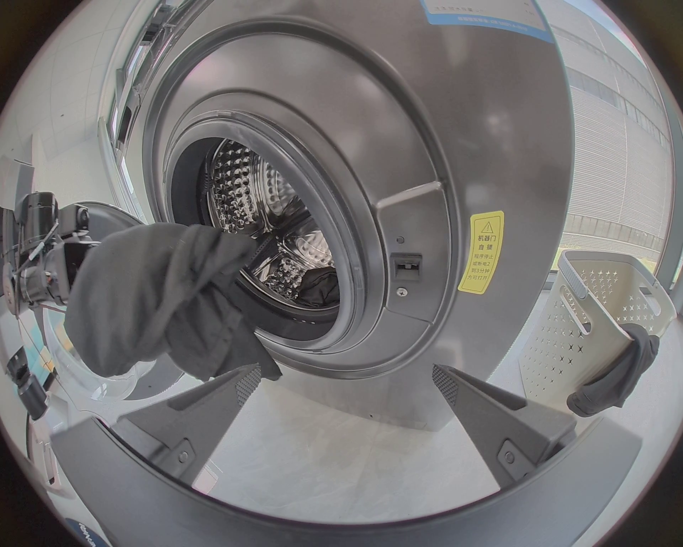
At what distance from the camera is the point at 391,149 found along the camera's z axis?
0.09 m

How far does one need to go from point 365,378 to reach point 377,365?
0.145 ft

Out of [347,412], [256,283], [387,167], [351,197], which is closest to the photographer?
[387,167]

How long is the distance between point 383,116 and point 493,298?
0.425 ft

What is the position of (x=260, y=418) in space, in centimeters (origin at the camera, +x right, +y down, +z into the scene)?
(-24.7, 44.0, 44.2)

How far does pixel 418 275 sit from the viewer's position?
0.12 meters

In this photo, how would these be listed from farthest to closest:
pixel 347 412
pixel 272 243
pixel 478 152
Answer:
pixel 272 243
pixel 347 412
pixel 478 152

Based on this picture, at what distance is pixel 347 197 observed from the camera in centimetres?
11.5

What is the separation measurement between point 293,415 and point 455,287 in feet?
1.85

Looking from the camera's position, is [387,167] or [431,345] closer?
[387,167]

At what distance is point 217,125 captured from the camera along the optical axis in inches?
4.14

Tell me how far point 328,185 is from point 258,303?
310mm

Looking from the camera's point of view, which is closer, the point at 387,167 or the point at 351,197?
the point at 387,167

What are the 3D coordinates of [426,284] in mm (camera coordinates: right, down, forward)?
(60, 8, 125)

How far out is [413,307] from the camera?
0.467 ft

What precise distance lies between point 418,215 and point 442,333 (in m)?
0.10

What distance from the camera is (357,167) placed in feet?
0.33

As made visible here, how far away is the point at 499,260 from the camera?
0.09 m

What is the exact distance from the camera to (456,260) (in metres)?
0.10

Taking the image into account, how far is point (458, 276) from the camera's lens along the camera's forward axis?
107mm

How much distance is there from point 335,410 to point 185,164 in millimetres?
612

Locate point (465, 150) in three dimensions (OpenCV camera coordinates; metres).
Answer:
(0.058, -0.058, 0.068)
